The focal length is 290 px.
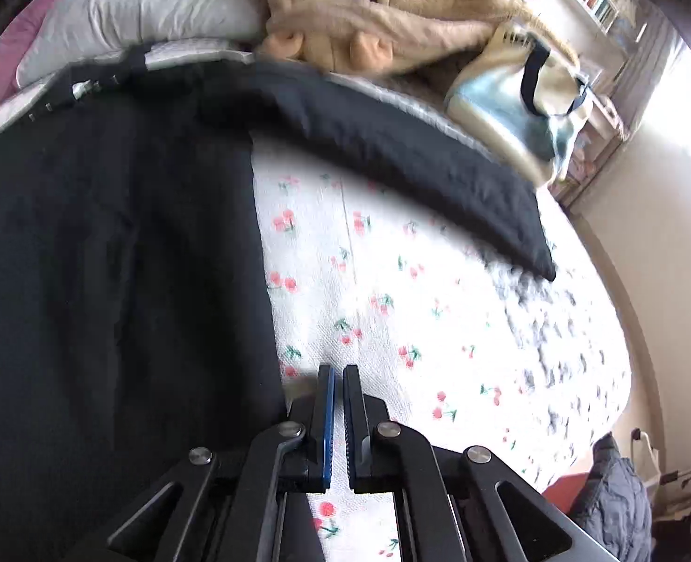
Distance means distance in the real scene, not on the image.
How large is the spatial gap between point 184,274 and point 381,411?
4.34 inches

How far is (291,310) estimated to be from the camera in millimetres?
132

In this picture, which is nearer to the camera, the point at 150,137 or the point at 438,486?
the point at 438,486

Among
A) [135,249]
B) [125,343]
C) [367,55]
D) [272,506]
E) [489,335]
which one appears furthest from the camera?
[367,55]

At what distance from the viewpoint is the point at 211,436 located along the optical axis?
0.304ft

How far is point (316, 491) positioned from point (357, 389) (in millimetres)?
42

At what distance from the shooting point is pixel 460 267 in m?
0.183

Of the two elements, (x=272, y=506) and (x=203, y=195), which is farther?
(x=203, y=195)

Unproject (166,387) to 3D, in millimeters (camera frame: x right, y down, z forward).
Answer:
(-77, 45, 101)

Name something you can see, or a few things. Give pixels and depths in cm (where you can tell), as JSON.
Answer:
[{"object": "grey pillow", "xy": [151, 14]}, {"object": "sheet", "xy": [431, 323], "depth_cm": 15.1}, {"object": "beige plush blanket", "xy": [385, 14]}, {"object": "sleeve", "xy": [409, 169], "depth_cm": 18.8}, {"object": "silver-and-cream bag", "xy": [525, 108], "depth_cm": 36.5}]

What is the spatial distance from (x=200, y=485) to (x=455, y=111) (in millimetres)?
496

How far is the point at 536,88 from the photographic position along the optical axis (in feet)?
1.138

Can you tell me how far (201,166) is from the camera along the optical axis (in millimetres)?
157

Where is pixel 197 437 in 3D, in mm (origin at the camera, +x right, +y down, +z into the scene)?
(-59, 62, 92)

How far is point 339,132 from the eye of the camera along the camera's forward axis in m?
0.180

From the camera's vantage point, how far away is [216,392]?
102 millimetres

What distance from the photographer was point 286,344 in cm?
12.3

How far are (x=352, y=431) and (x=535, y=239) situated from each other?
0.225 metres
